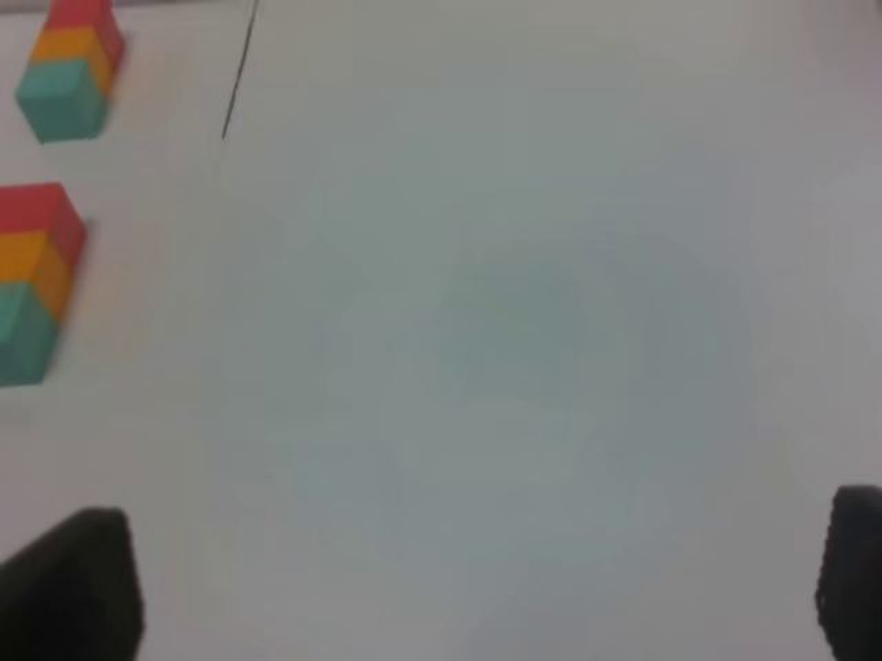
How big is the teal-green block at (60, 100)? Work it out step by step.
Actual size ~ 5.3 cm
Endpoints: (19, 104), (102, 96)
Size in pixels = sqrt((102 - 19)**2 + (104 - 96)**2) = 83 px
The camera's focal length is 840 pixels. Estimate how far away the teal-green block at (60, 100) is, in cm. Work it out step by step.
Depth = focal length * actual size / size in pixels = 840 * 5.3 / 83 = 53.6 cm
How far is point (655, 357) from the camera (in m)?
0.438
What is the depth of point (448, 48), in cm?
62.0
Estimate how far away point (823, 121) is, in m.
0.559
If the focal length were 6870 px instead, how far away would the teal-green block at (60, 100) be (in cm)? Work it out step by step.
Depth = focal length * actual size / size in pixels = 6870 * 5.3 / 83 = 438.7 cm
